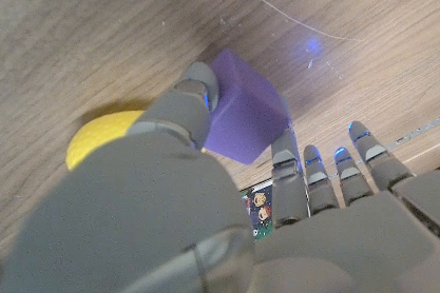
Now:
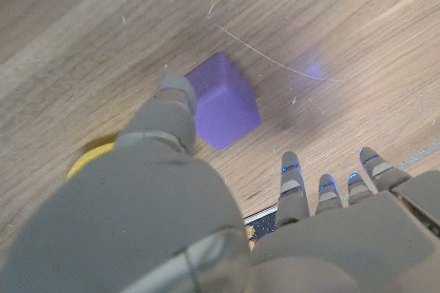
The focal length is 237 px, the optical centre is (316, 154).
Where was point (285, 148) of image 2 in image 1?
[298, 115]
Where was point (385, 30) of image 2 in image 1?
out of view
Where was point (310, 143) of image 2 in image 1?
[325, 111]
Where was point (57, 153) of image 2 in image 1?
[52, 124]
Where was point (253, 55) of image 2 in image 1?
[266, 9]
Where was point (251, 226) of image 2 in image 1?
[262, 193]
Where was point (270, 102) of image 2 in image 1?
[284, 66]
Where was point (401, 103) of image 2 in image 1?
[426, 66]
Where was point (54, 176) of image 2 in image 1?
[53, 148]
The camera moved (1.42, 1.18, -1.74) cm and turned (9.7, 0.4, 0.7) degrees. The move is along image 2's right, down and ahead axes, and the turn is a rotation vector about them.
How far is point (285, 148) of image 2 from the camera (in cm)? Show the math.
In image 1: (298, 115)
Lens distortion: small
Without the rotation = (298, 115) rotated by (-9.7, -0.4, -0.7) degrees = (296, 156)
Disparity in x = 296 - 285 = 11 px
Pixels from centre = 296 - 316 = -20 px
Depth = (focal length * move right - pixels from centre * move ahead) / disparity = (237 * 1.42 - (-20) * (-1.74)) / 11 = (336.54 - 34.8) / 11 = 301.74 / 11 = 27.4 cm
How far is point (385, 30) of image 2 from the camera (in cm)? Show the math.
In image 1: out of view, so can't triangulate
Depth by eye ~ 20.7 cm
